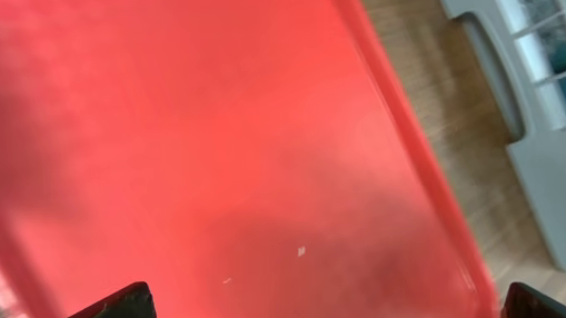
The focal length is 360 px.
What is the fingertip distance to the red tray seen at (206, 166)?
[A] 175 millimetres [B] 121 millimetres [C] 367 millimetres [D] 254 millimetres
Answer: A
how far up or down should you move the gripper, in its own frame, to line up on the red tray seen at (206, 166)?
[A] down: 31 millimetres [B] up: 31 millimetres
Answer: A
